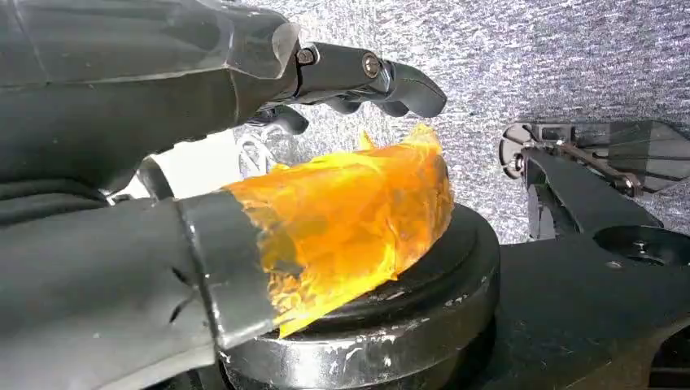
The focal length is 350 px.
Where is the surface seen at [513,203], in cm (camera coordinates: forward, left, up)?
(57.6, -26.8, -1.1)

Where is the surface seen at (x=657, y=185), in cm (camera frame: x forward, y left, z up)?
(42.7, -37.9, 1.4)

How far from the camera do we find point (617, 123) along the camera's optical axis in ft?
1.426

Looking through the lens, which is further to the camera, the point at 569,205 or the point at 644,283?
the point at 569,205

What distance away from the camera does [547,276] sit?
15.6 cm

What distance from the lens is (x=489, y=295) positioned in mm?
101

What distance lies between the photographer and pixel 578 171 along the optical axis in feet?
1.047

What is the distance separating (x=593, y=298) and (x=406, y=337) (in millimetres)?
100

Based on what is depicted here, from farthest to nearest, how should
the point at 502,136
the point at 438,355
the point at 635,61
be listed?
the point at 502,136 → the point at 635,61 → the point at 438,355

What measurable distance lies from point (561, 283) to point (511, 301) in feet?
0.095

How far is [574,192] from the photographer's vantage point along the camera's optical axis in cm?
26.9

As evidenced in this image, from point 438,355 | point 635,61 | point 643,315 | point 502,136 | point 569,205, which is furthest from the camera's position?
point 502,136

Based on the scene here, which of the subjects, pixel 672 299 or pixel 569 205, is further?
pixel 569 205

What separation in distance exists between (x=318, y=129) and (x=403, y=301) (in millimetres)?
776

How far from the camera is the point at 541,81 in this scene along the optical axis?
19.15 inches

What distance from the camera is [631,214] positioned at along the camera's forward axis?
0.714ft

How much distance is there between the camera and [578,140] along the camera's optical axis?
1.520 feet

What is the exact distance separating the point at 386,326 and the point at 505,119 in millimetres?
531

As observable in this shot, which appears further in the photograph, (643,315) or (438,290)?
(643,315)

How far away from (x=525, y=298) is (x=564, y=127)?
41.7 centimetres

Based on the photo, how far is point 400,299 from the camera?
0.297 feet

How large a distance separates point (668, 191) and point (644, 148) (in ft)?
0.203

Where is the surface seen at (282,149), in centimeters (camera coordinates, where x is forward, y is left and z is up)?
(96.9, 19.0, 13.3)
